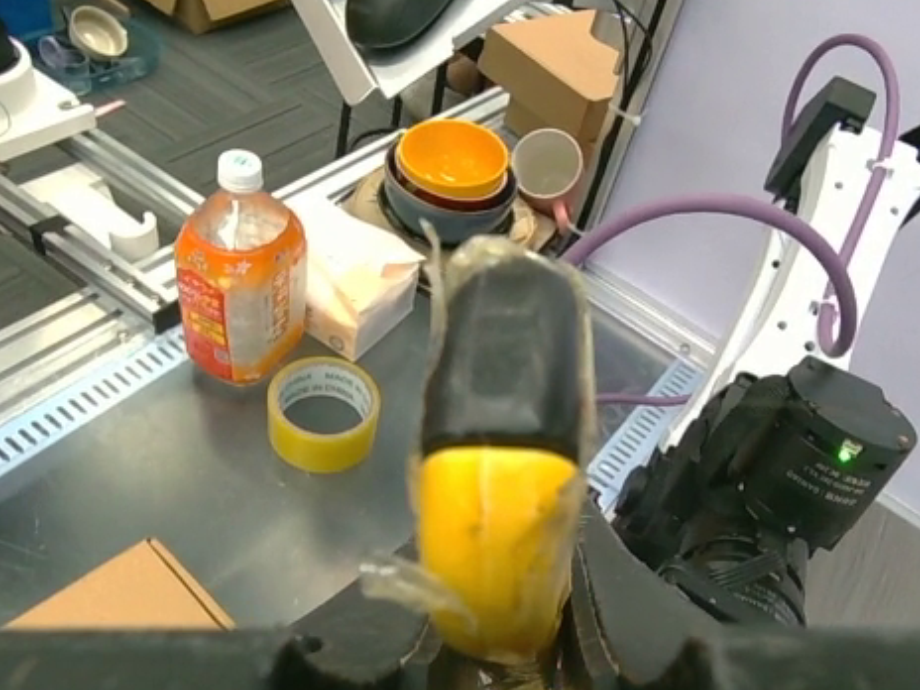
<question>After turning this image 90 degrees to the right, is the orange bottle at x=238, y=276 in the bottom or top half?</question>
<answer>top</answer>
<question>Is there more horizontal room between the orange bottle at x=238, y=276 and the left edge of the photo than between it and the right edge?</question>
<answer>no</answer>
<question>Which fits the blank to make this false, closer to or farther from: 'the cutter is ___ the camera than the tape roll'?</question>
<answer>farther from</answer>
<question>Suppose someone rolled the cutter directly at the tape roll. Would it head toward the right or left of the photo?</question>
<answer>left</answer>
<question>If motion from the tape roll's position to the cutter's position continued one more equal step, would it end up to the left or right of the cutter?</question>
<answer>right</answer>
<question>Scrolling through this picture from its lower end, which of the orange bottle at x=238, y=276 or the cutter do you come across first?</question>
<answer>the cutter</answer>
